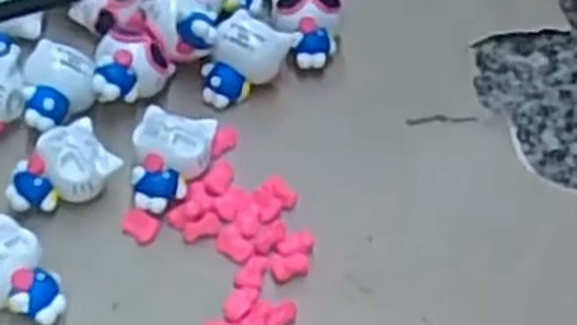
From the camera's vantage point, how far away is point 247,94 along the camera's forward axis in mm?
351

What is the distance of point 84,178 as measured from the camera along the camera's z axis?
12.35 inches

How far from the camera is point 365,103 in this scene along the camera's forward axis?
1.171 ft

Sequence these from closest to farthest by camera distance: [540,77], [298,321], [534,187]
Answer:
[298,321], [534,187], [540,77]

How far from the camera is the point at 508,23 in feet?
1.265

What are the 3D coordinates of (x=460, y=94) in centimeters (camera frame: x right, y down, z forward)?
(6.1, -2.4, 35.7)

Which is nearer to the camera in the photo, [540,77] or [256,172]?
[256,172]

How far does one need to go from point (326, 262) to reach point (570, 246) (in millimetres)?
77

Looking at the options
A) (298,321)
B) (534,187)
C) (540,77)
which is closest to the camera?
(298,321)

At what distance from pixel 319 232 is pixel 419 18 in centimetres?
11.0

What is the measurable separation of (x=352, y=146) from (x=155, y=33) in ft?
0.263

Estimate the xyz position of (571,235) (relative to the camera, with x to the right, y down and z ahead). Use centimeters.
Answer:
(9.0, 2.3, 32.1)

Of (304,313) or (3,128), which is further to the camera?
(3,128)

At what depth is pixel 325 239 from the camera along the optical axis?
12.51 inches

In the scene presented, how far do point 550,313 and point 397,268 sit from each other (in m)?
0.048

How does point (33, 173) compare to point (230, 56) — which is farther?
point (230, 56)

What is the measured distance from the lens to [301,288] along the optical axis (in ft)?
1.007

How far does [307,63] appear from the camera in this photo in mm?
360

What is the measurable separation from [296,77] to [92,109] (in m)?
0.074

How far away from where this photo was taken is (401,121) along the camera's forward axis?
34.7cm

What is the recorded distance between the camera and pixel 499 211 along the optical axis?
1.070 feet

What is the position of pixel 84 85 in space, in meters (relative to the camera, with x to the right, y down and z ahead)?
(-0.069, -0.026, 0.337)

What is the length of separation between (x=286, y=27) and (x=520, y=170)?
97 millimetres
